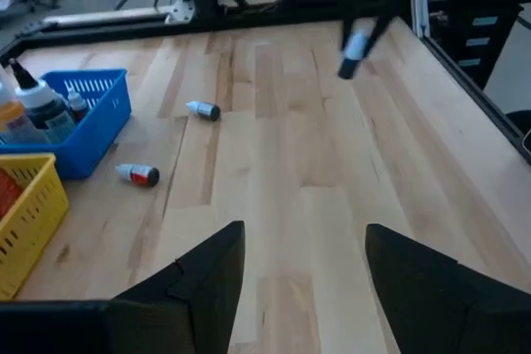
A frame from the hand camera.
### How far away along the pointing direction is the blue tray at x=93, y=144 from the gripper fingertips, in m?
about 0.240 metres

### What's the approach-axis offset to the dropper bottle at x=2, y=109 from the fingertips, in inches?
about 8.3 inches

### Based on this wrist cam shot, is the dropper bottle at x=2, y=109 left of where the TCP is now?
yes

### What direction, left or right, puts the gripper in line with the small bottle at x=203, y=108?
left

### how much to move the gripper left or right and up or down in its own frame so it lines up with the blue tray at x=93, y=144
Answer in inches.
left: 8.3 inches, down: 1.0 inches

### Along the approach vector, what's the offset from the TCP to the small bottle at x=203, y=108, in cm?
about 30.6 centimetres

